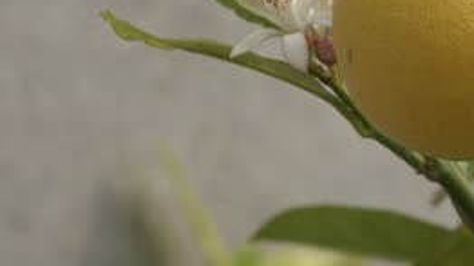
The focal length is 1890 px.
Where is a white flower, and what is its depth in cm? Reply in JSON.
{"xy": [288, 15], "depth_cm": 51.5}
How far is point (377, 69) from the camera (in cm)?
43.1
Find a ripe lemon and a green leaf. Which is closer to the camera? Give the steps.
Ripe lemon: at (453, 35), depth ≈ 42.6 cm
Green leaf: at (221, 55), depth ≈ 49.7 cm
Comparison: 42.6 < 49.7
Closer to the camera: ripe lemon
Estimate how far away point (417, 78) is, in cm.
42.6
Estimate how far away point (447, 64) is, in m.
0.425
